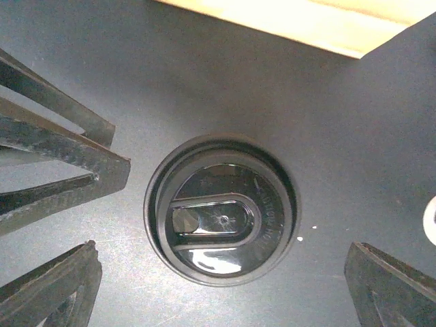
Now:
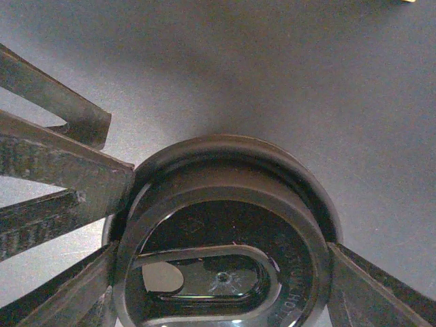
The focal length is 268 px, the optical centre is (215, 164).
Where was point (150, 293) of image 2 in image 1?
[178, 232]
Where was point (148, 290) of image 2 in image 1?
[175, 231]
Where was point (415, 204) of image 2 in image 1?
[377, 207]
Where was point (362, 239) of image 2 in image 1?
[336, 237]
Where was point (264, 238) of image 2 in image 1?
[247, 190]
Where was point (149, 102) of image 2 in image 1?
[168, 126]
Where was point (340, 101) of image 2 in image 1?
[311, 126]
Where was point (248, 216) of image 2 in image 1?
[237, 176]
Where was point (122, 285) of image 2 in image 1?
[160, 219]
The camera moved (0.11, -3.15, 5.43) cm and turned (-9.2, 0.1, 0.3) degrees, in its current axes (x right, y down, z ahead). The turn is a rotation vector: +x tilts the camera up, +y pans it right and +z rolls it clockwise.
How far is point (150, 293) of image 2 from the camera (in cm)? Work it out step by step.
In image 1: (178, 232)
Lens distortion: small
With the camera's turn undone = (178, 232) rotated by (9.2, -0.1, -0.3) degrees = (179, 188)
Shift in y = 188 - 293 = -105 px
Pixels from centre = 188 - 164 = 24 px
Depth = (focal length × move down - pixels from centre × move ahead) / shift = (268 × (-3.15) - 24 × 5.43) / (-105) = (-844.2 - 130.32) / (-105) = -974.52 / (-105) = 9.3 cm
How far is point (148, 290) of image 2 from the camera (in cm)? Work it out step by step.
In image 1: (175, 231)
Lens distortion: small
With the camera's turn undone = (175, 231) rotated by (9.2, -0.1, -0.3) degrees = (176, 187)
Shift in y = 187 - 290 = -103 px
Pixels from centre = 187 - 164 = 23 px
Depth = (focal length × move down - pixels from centre × move ahead) / shift = (268 × (-3.15) - 23 × 5.43) / (-103) = (-844.2 - 124.89) / (-103) = -969.09 / (-103) = 9.4 cm
